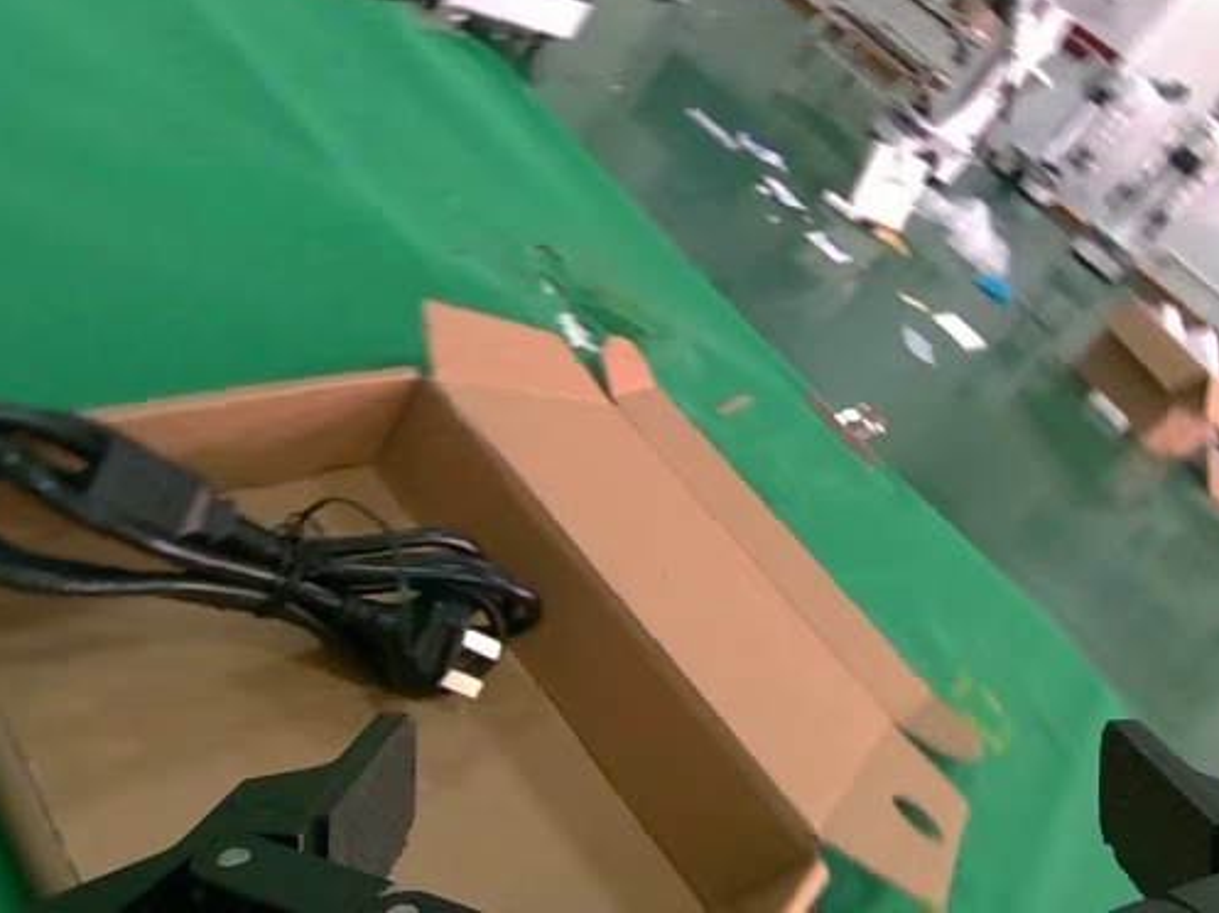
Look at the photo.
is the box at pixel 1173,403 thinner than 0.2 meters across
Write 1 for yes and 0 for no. 0
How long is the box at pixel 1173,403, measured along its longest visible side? Around 0.54 meters.
